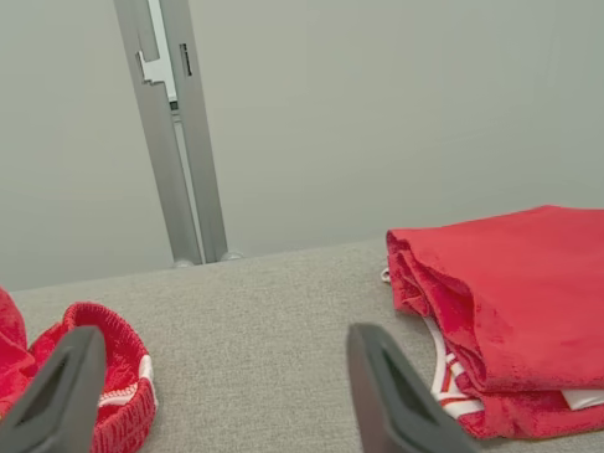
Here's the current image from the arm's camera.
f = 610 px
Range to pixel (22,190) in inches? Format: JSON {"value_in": 29.3}
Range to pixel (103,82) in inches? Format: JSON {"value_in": 28.1}
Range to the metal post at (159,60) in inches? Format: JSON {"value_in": 28.1}
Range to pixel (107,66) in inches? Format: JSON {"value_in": 27.9}
